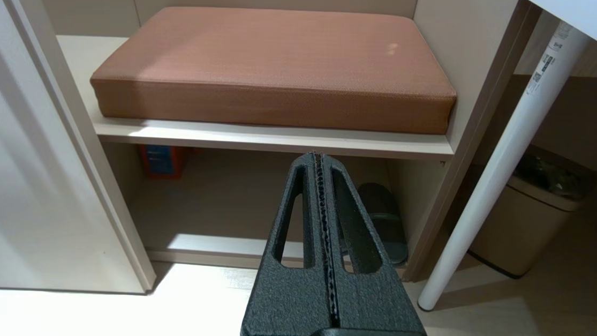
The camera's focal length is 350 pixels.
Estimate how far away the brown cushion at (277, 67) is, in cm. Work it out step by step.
Real size: about 65.8 cm
Edge pixels: (107, 58), (446, 76)
Size in pixels = sqrt((446 - 107)^2 + (76 - 58)^2) = 339 px
Depth = focal length * real size / size in pixels = 350 * 65.8 / 339 = 67.9 cm
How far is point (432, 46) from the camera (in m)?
0.752
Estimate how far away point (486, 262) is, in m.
0.937
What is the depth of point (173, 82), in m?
0.633
